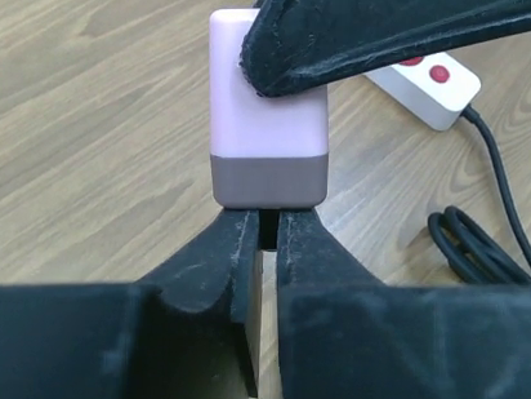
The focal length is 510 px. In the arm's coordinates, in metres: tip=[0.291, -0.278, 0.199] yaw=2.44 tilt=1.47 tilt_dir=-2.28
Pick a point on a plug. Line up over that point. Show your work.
Plug: pixel (270, 142)
Spot straight below the gripper: (275, 191)
Offset right in the image: about -0.005 m
Offset up in the image: about -0.004 m
Image right, in the arm's axes = (cos(yaw), sin(yaw)) = (cos(2.44), sin(2.44)) = (-0.764, 0.645)
Image up, in the arm's axes = (-sin(yaw), cos(yaw)) = (-0.645, -0.764)
Move = offset right * image right + offset up * image up = -0.005 * (-0.764, 0.645) + (-0.004) * (-0.645, -0.764) = (0.006, 0.000) m
New position = tip + move = (0.291, -0.278) + (0.006, 0.000) = (0.297, -0.278) m
Distance to move = sqrt(0.006^2 + 0.000^2) = 0.006 m
Lined up before moving (within 0.02 m)? 0.006 < 0.02, so yes
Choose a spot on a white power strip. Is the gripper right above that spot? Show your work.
White power strip: pixel (433, 87)
Spot straight below the gripper: (275, 191)
Offset right in the image: about 0.134 m
Offset up in the image: about 0.172 m
Image right, in the arm's axes = (cos(yaw), sin(yaw)) = (cos(2.44), sin(2.44)) = (-0.764, 0.645)
Image up, in the arm's axes = (-sin(yaw), cos(yaw)) = (-0.645, -0.764)
Move = offset right * image right + offset up * image up = 0.134 * (-0.764, 0.645) + 0.172 * (-0.645, -0.764) = (-0.213, -0.045) m
New position = tip + move = (0.291, -0.278) + (-0.213, -0.045) = (0.078, -0.323) m
Distance to move = sqrt((-0.213)^2 + (-0.045)^2) = 0.218 m
Lined up (within 0.02 m)? 0.218 >= 0.02, so no
